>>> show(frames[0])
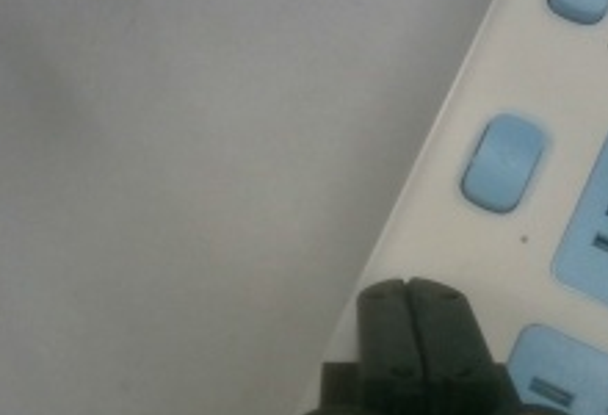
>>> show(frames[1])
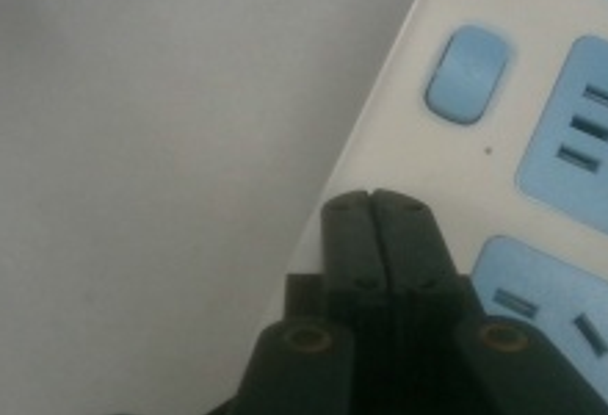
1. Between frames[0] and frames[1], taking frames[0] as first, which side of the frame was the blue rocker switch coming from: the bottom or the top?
The bottom
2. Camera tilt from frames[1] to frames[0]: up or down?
Up
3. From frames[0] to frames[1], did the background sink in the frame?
No
